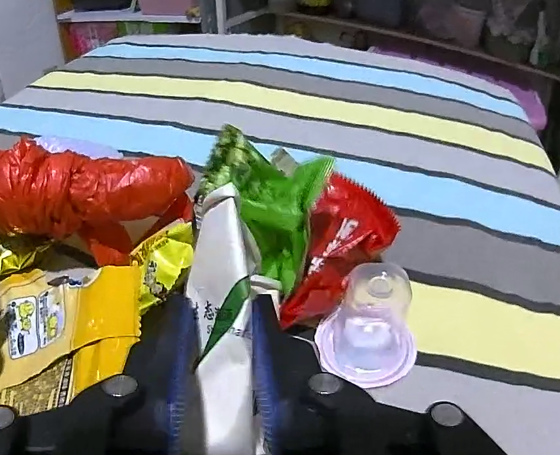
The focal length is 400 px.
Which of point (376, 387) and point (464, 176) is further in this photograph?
point (464, 176)

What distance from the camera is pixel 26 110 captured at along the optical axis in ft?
1.167

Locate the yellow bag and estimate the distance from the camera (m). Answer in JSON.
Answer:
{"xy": [50, 331], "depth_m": 0.143}

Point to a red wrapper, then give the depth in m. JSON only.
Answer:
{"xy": [344, 240], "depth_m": 0.179}

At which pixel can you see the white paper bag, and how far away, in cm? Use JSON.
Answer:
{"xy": [227, 292], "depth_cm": 11.6}

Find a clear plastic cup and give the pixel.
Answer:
(370, 325)

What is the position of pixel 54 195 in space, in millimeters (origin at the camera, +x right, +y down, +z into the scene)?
(-104, -14, 166)

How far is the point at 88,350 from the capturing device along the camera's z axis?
0.121 meters

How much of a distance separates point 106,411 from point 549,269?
0.821ft

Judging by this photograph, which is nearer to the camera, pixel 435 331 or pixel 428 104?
pixel 435 331

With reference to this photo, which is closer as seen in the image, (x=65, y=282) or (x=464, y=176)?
(x=65, y=282)

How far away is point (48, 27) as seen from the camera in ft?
3.905

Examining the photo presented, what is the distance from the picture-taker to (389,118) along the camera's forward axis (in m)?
0.342

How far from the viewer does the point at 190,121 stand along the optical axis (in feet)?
1.081

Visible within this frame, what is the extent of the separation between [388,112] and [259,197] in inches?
9.03

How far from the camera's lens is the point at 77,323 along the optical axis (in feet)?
0.435

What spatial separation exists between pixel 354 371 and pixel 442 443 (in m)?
0.103

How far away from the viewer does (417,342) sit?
7.00 inches

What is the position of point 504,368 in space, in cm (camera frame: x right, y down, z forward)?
(11.1, 6.8, 16.4)

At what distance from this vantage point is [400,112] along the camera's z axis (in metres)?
0.353

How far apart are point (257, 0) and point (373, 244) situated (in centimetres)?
123.3
